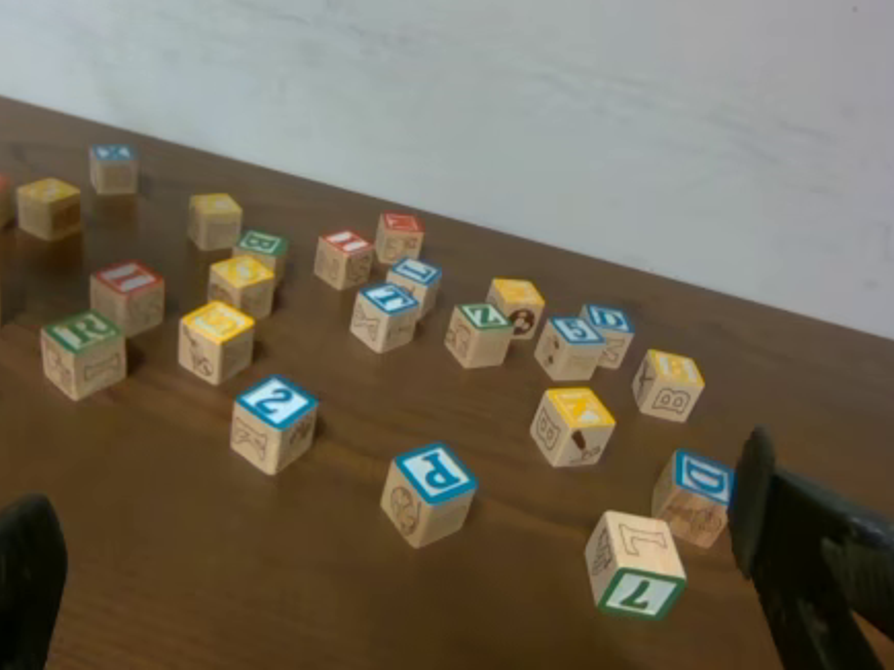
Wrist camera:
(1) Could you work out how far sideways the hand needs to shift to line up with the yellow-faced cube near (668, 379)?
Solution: Something like 17.1 centimeters to the right.
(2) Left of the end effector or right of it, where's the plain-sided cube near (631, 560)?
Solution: Confirmed: right.
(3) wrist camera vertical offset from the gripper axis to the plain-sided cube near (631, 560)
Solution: Looks like 14.5 centimeters down.
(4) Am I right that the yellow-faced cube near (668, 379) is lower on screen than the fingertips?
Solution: No.
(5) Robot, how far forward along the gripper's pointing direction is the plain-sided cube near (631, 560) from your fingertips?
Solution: 13.7 centimeters.
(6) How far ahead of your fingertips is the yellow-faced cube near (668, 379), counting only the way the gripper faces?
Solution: That'd be 27.9 centimeters.
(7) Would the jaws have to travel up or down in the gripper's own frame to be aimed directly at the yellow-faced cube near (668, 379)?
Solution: The gripper should go down.
